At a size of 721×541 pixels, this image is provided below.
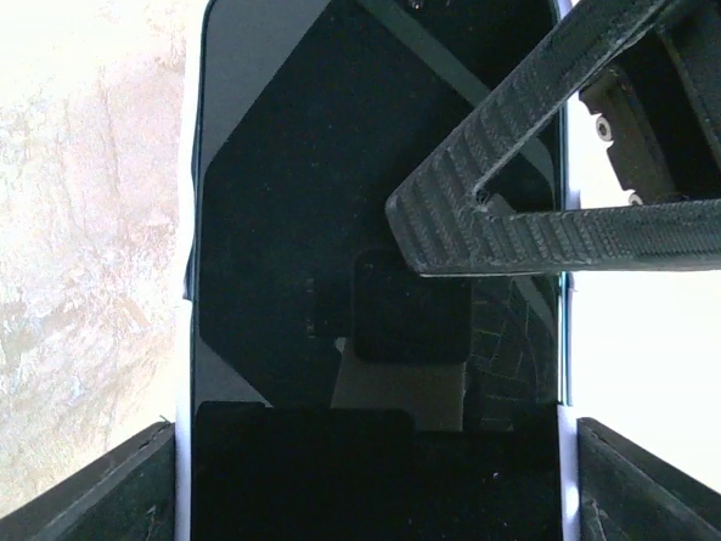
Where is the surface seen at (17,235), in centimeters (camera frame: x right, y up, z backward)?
(-17.9, 1.8, -24.8)

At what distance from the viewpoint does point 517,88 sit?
0.080 m

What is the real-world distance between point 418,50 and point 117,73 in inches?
10.53

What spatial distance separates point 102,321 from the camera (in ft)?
0.785

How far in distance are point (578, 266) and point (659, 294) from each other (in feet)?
0.936

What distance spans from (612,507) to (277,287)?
0.228 ft

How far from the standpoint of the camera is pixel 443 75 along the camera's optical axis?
10.2 centimetres

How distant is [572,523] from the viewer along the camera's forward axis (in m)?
0.085

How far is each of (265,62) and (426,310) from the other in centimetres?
6.4

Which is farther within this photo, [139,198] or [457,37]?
[139,198]

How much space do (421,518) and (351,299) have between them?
43 mm

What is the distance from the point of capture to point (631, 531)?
6.8 cm

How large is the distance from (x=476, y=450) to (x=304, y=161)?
6.7cm

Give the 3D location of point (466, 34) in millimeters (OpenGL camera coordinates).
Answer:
(23, 51, -103)

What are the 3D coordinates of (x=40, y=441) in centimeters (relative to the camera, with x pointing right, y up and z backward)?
(-14.5, -7.8, -21.3)

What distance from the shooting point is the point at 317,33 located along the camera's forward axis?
104mm

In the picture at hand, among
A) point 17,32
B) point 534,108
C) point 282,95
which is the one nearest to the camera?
point 534,108

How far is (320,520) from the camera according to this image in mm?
88

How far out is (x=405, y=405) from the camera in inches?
3.59

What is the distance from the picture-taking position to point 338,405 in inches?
3.61

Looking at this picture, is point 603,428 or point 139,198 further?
point 139,198

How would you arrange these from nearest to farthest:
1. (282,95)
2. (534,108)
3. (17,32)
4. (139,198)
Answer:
1. (534,108)
2. (282,95)
3. (139,198)
4. (17,32)

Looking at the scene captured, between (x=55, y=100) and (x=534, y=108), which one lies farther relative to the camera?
(x=55, y=100)
